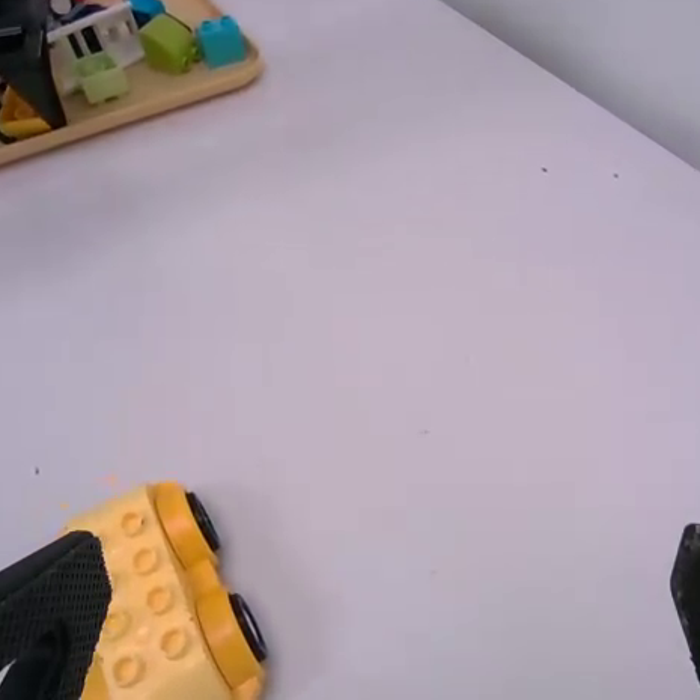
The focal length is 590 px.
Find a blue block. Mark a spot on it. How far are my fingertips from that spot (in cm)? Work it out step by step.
Where the fingertips would meet: pixel (388, 562), depth ≈ 9.5 cm
Blue block: pixel (219, 39), depth ≈ 46.9 cm
Ahead = object depth − fingertip depth = 46.9 − 9.5 = 37.4 cm
Right of the fingertips ≈ -13.3 cm
Down from the fingertips ≈ -28.0 cm
Distance = √(ahead² + right² + down²) = √(37.4² + (-13.3)² + (-28.0)²) = 48.6 cm
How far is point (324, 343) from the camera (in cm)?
31.8
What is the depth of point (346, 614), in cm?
23.7
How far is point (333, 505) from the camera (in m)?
0.265
